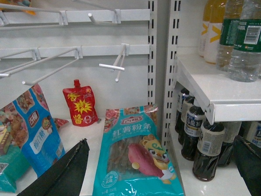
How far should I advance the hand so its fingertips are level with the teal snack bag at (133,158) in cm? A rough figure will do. 24 cm.
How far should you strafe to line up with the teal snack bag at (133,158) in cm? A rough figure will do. Left 3 cm.
